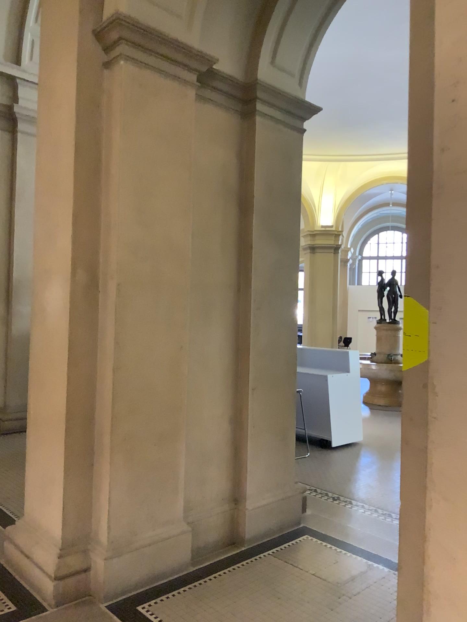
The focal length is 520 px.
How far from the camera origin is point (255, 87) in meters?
3.70

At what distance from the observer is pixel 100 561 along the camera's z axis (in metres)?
2.85

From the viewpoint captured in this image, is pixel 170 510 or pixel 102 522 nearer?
pixel 102 522

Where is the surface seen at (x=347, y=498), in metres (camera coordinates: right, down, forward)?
(0.99, 1.67, 4.47)

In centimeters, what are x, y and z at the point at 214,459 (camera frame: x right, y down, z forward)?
(-13, 106, 354)

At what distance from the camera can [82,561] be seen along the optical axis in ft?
9.43

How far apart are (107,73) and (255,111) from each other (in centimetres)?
119

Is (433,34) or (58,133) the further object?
(58,133)

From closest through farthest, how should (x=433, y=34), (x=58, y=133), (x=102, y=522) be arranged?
1. (x=433, y=34)
2. (x=102, y=522)
3. (x=58, y=133)

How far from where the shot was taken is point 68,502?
296cm

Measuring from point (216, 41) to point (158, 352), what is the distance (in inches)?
83.6

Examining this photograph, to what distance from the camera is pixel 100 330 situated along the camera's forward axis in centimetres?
300

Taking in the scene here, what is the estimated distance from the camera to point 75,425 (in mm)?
2984

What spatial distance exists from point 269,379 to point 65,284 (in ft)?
5.28

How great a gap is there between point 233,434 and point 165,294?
1193 mm

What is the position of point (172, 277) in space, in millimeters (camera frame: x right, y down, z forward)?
(-368, -168, 3191)

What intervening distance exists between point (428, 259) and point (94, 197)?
2047mm

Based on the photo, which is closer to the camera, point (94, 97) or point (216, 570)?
point (94, 97)

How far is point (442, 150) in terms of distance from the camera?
138cm

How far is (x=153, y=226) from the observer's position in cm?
305

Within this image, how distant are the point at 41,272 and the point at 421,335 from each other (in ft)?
7.45

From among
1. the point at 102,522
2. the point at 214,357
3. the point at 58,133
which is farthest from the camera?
the point at 214,357

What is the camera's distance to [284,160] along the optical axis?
383 cm
